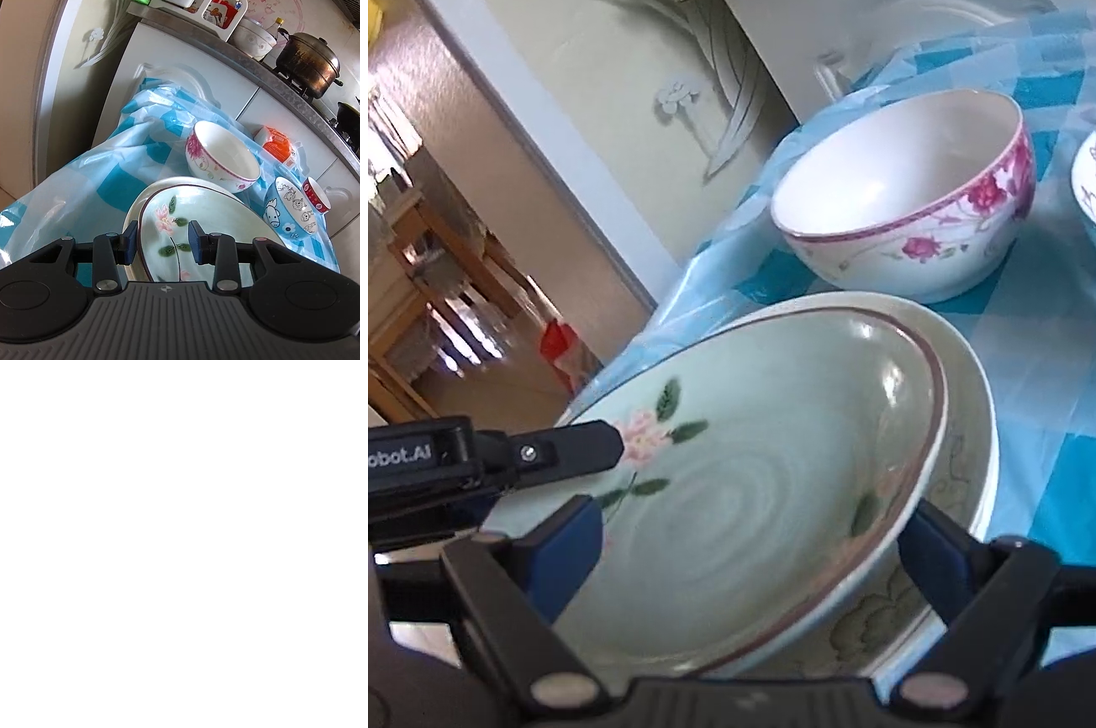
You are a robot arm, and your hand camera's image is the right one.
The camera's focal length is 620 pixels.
Operator: depth of the spot at pixel [1065, 93]
Give it in mm.
Robot: approx. 341 mm
Operator: What's the depth to the spot at pixel [435, 59] in mm?
Robot: approx. 504 mm
Operator: Camera-to-spot at pixel [450, 469] range in mm?
Robot: approx. 150 mm
Operator: Measure how far the spot at pixel [477, 615] and the spot at pixel [435, 59] are from each other. Give it in mm.
Robot: approx. 598 mm
Operator: In terms of distance from the camera, does the spot at pixel [506, 646] exceed the spot at pixel [778, 235]? Reply YES or NO.
Robot: NO
Operator: Is it the spot at pixel [477, 615] or the spot at pixel [1049, 335] that's farther from the camera?
Robot: the spot at pixel [1049, 335]
Operator: If you stretched a string from the spot at pixel [1049, 335] straight to the spot at pixel [450, 469], how long would it be in mm?
Robot: approx. 211 mm
Operator: How far off is the spot at pixel [506, 646] from the spot at pixel [1065, 93] in mm?
Robot: approx. 424 mm
